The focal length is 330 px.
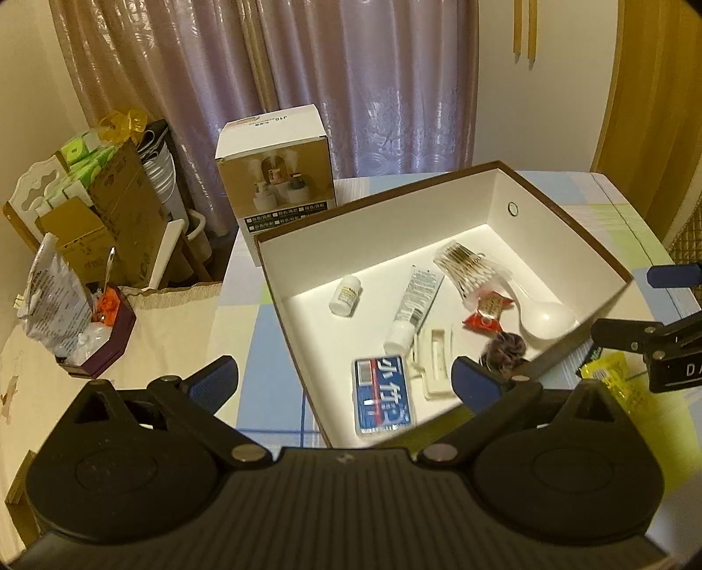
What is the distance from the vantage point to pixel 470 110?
1240 millimetres

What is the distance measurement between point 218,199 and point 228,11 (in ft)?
3.098

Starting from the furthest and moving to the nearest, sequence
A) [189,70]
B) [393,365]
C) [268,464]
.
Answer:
1. [189,70]
2. [393,365]
3. [268,464]

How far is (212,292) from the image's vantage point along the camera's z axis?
0.828 meters

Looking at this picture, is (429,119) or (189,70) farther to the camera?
(429,119)

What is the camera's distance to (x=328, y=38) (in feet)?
3.442

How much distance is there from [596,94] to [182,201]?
1644 mm

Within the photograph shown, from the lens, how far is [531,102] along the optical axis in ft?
2.520

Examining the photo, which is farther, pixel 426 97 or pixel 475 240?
pixel 426 97

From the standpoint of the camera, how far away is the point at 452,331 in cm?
37.0

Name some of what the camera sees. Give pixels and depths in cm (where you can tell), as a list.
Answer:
- cream hair clip [435, 364]: 32.8 cm
- red snack packet [487, 314]: 34.9 cm
- small white bottle [347, 295]: 39.1 cm
- white spoon [544, 316]: 35.0 cm
- checked cloth [632, 211]
- yellow packet [612, 373]: 28.4 cm

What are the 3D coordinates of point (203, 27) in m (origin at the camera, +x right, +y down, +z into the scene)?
(-0.555, -0.989, 0.917)

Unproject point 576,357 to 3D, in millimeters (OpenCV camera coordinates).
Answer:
(285, 97, 318)

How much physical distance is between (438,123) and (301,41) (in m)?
0.702

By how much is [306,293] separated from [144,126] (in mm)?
1216

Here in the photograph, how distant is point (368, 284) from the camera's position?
16.90 inches

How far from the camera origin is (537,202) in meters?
0.356

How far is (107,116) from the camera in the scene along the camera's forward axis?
113.7 centimetres
